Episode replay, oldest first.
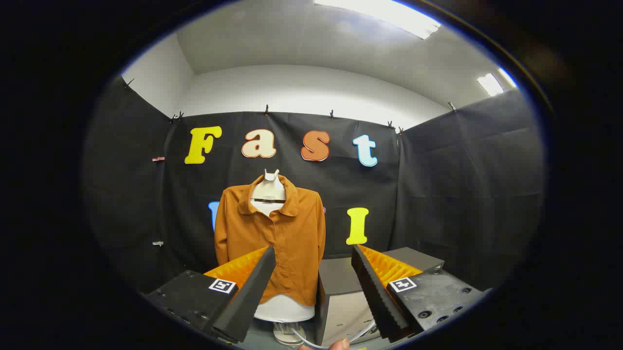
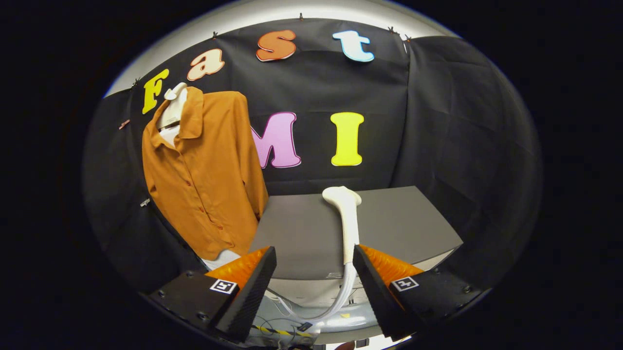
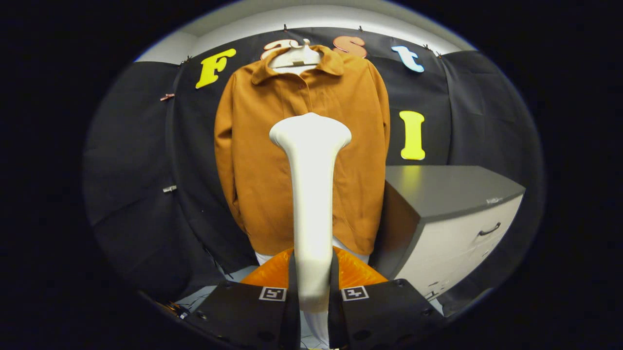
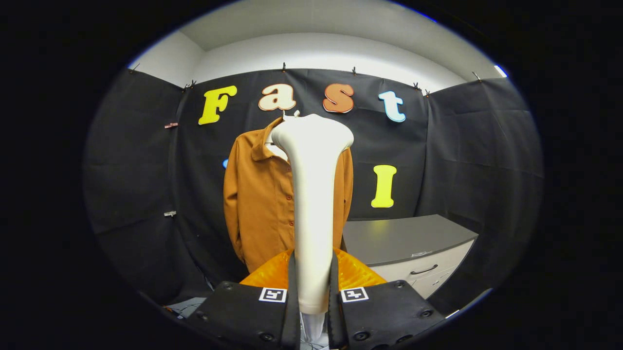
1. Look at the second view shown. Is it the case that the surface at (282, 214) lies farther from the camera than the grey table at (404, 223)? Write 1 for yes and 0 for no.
1
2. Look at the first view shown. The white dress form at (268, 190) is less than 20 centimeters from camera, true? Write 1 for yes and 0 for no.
0
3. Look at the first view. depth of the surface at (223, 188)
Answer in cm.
Its depth is about 88.2 centimeters.
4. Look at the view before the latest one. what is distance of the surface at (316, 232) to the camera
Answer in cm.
Around 11.5 centimeters.
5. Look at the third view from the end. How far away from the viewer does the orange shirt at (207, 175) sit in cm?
Somewhere near 33.6 centimeters.
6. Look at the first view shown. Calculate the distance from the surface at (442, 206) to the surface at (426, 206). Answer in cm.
~13.1 centimeters
